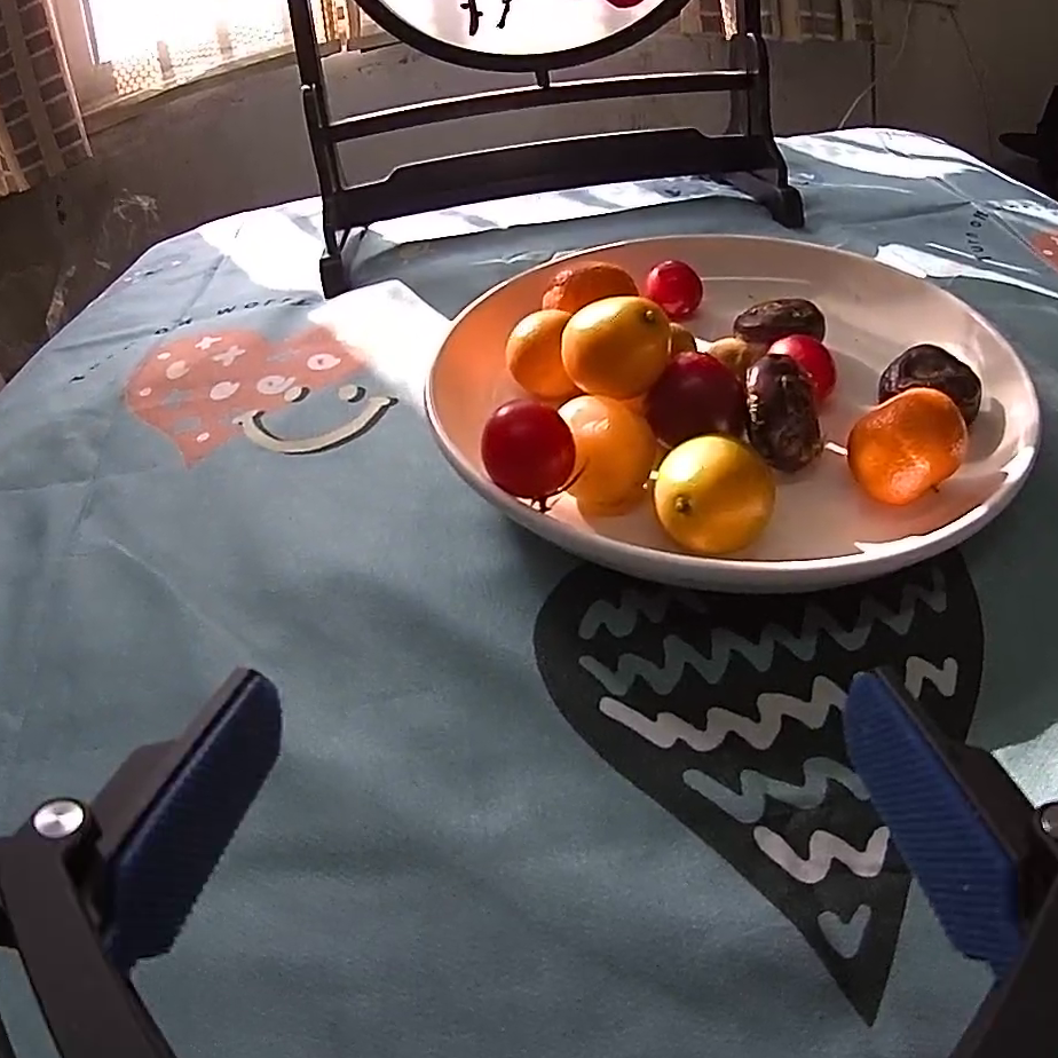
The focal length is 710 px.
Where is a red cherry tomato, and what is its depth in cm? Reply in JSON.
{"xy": [527, 448], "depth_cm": 21.9}
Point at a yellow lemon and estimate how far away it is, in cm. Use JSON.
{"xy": [712, 494], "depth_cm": 20.7}
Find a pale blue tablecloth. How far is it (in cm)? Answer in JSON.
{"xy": [389, 778], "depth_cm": 18.1}
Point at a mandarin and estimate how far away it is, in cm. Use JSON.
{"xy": [907, 459], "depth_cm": 21.3}
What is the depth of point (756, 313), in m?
0.318
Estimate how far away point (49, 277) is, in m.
1.013
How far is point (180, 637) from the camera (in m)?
0.223
